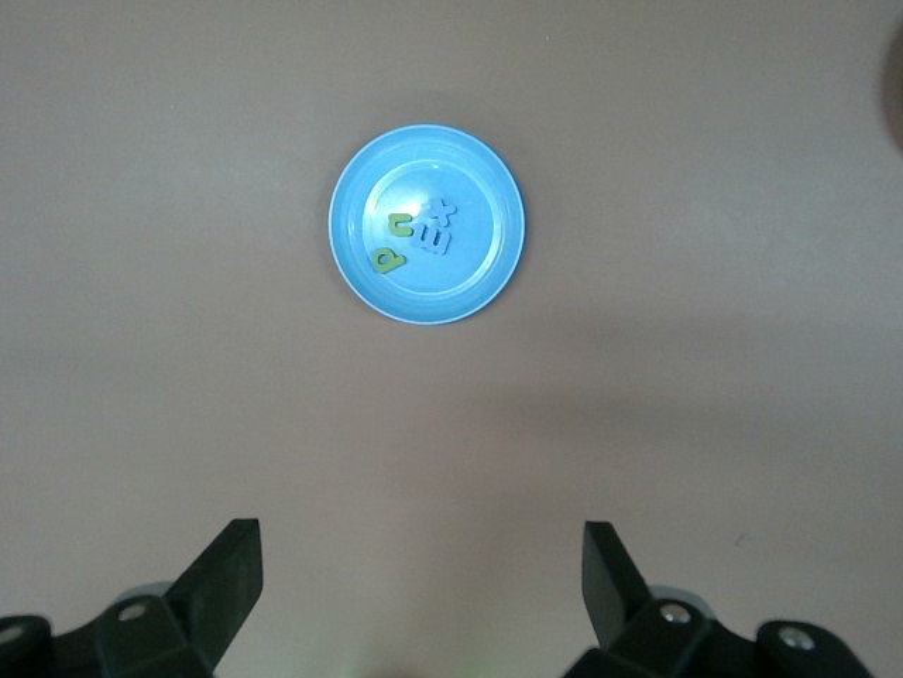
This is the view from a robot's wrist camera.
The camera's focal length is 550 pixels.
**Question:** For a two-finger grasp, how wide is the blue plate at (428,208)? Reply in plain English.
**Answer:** I'd say 0.199m.

